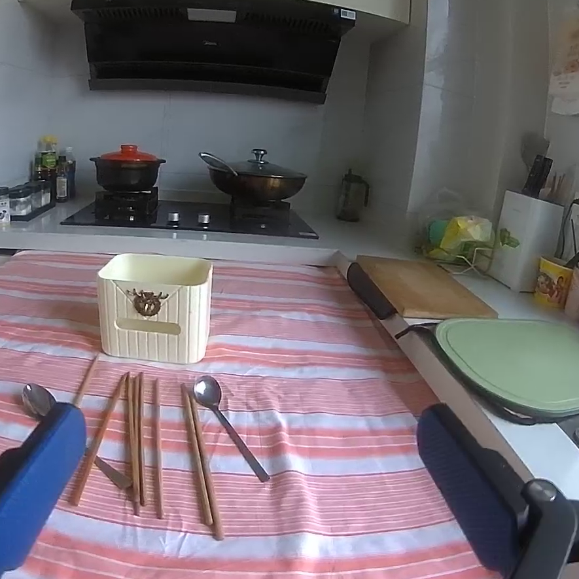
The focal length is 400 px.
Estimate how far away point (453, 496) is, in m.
0.082
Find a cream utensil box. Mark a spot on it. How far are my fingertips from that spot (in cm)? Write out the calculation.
Where the fingertips would meet: pixel (253, 396), depth ≈ 12.9 cm
Cream utensil box: pixel (153, 301), depth ≈ 53.3 cm
Ahead = object depth - fingertip depth = 53.3 - 12.9 = 40.4 cm
Right of the fingertips ≈ -13.2 cm
Down from the fingertips ≈ -1.5 cm
Straight-line distance = √(ahead² + right² + down²) = √(40.4² + (-13.2)² + (-1.5)²) = 42.5 cm
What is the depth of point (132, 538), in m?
0.288
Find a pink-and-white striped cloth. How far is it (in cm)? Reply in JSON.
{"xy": [342, 570], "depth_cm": 27.3}
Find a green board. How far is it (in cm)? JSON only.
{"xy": [538, 369], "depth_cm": 47.8}
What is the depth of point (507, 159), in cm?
89.1
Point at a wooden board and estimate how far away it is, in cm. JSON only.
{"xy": [419, 289], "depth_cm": 74.2}
